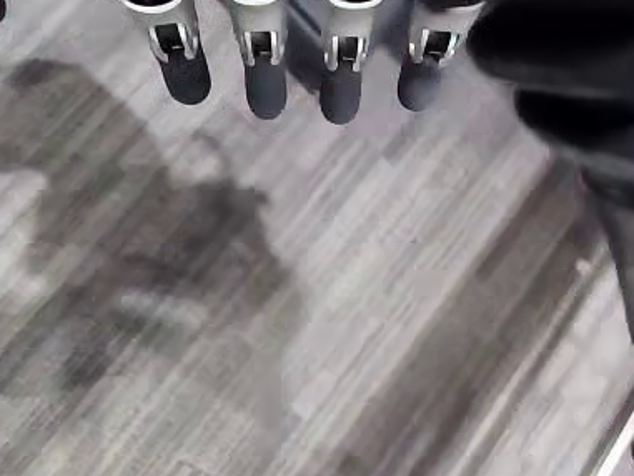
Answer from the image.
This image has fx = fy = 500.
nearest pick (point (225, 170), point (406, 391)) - point (225, 170)
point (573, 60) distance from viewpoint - 7 cm
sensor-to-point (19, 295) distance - 54 cm
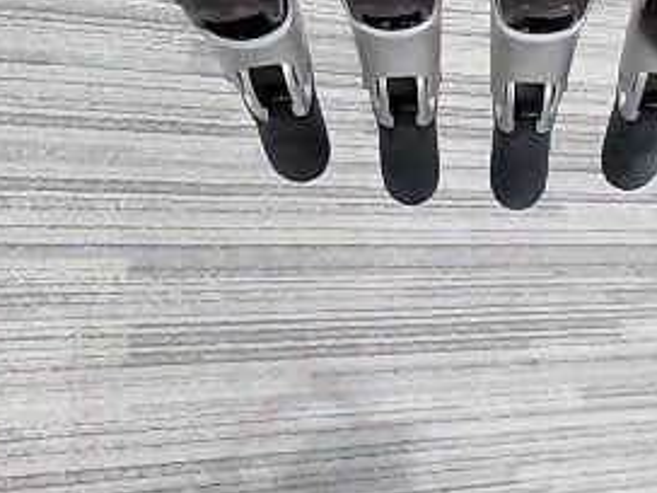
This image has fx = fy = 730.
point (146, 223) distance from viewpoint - 64 cm
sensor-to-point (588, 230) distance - 67 cm
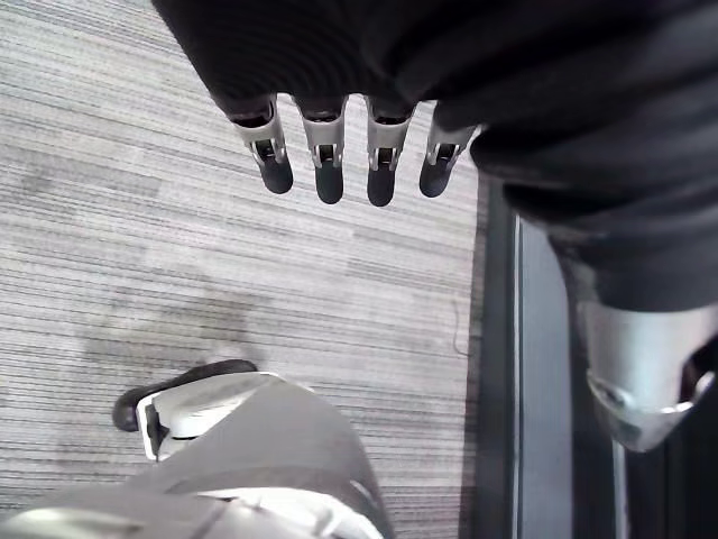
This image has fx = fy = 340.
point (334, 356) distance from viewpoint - 57 cm
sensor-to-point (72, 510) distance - 13 cm
